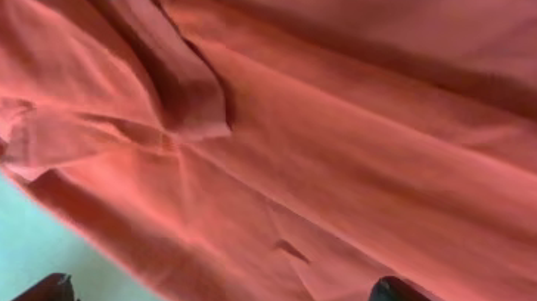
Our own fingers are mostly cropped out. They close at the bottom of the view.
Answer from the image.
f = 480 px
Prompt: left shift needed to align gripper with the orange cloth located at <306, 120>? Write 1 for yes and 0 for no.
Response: 0

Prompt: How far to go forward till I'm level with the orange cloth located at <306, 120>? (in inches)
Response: 2.5in

